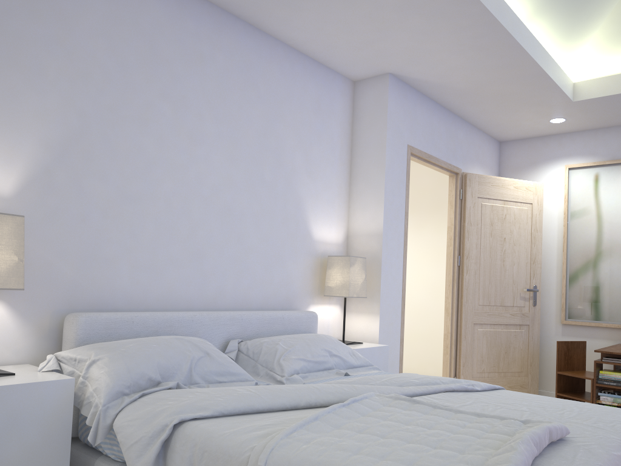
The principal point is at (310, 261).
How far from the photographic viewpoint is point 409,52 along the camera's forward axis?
3.46 metres

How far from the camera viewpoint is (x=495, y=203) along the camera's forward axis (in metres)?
4.77

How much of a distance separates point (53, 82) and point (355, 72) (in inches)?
85.1

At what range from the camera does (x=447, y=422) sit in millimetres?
1748

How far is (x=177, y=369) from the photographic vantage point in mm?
2177

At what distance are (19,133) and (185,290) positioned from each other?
107 cm

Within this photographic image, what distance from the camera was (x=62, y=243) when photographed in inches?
91.7

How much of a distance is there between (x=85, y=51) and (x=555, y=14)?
2.95 m

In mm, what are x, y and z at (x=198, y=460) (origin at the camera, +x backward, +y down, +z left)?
(-1657, 613, 345)

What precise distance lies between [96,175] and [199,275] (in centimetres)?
75

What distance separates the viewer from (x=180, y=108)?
2795mm

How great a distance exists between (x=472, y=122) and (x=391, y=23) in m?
2.00

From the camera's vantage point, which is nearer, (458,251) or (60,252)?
(60,252)

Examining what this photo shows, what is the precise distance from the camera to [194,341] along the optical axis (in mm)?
2375

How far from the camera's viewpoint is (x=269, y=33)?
10.7 ft

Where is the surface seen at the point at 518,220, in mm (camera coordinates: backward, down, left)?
(-4850, -373, -1881)

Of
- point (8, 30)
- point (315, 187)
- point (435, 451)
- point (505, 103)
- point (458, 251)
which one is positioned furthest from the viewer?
point (458, 251)

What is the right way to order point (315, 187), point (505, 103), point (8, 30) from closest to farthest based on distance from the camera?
point (8, 30), point (315, 187), point (505, 103)

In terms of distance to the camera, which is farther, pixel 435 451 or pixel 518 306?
pixel 518 306

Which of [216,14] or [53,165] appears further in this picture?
[216,14]

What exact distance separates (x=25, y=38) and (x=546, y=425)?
2416 mm

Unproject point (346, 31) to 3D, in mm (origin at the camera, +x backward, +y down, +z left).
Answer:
(-3208, -1377, -216)

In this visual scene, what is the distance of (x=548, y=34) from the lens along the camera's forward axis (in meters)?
3.73
